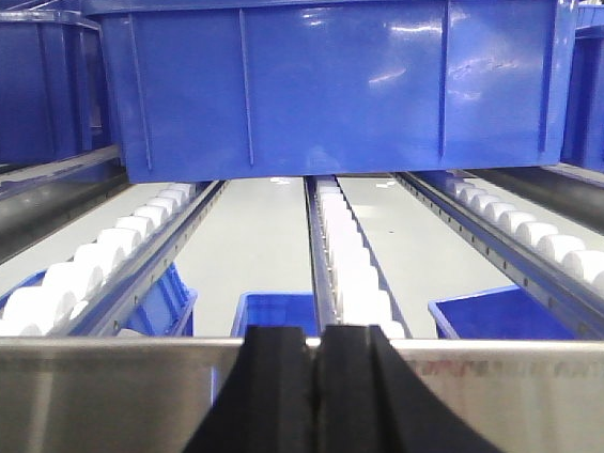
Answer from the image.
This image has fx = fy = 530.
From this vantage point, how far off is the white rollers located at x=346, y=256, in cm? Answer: 31.5 cm
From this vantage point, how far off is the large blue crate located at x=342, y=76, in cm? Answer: 50.2 cm
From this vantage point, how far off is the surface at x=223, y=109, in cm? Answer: 51.1 cm
